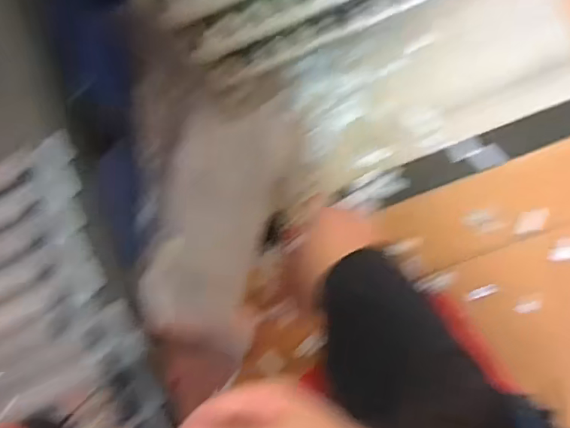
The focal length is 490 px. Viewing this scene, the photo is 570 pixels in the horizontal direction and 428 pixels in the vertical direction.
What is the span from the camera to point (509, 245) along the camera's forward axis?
1.068 meters

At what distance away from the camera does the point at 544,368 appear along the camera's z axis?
1.023 m

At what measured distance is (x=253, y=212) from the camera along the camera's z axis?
1128 mm

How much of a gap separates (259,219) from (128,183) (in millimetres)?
285

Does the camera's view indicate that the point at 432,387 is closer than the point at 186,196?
Yes

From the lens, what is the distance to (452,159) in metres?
1.038

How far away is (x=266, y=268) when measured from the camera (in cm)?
110.7

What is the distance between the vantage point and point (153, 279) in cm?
106.1

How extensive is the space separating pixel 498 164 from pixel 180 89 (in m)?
0.691

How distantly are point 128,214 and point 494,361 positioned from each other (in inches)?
33.21

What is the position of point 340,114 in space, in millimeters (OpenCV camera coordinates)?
(122, -210, 1112)

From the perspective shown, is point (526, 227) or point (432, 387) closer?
point (432, 387)

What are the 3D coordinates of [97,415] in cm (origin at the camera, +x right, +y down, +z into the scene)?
(-14.4, 15.6, 36.8)

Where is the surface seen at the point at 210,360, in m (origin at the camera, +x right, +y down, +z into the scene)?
(-0.166, 0.334, 1.088)

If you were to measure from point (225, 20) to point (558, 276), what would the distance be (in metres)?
0.832

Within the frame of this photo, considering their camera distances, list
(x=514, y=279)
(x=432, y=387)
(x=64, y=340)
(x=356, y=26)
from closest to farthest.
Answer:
1. (x=64, y=340)
2. (x=432, y=387)
3. (x=356, y=26)
4. (x=514, y=279)

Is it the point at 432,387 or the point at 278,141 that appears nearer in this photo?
the point at 432,387

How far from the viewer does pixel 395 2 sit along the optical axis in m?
0.900

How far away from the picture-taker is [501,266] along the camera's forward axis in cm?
104.9

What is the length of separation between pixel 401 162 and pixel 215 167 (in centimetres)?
40.0

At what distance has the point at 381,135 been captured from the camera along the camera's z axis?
106.5 centimetres

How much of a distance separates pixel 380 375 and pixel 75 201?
0.398 meters

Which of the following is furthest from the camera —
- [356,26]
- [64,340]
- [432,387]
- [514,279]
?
[514,279]
